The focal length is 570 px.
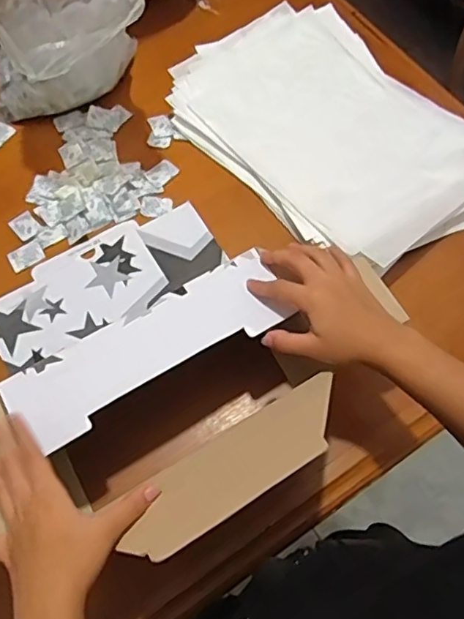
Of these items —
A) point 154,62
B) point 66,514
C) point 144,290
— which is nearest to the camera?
point 66,514

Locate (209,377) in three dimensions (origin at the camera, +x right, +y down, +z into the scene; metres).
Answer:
(-0.024, 0.074, 0.627)

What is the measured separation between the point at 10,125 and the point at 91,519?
57.5cm

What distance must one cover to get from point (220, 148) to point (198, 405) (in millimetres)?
337

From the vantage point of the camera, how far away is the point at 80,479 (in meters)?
0.576

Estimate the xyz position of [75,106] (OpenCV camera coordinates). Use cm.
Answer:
(-20.7, -26.9, 76.3)

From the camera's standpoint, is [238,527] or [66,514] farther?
[238,527]

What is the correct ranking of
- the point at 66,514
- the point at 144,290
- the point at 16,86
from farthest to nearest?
1. the point at 16,86
2. the point at 144,290
3. the point at 66,514

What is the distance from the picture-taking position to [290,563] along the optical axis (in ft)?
1.460

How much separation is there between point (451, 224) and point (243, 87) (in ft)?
1.079

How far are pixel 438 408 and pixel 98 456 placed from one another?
335 mm

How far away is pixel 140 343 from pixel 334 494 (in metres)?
0.251

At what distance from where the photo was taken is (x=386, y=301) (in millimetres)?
538

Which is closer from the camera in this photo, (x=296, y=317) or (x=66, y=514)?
(x=66, y=514)

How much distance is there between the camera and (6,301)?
662 millimetres

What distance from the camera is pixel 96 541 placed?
41.2cm

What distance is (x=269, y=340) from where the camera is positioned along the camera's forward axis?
0.523 metres

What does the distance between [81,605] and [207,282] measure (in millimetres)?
295

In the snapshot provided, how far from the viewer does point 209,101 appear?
2.492 ft

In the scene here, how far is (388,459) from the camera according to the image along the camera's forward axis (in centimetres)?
59.5

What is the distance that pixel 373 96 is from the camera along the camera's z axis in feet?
2.521

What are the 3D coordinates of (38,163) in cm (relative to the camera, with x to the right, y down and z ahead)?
(-25.1, -19.0, 74.9)
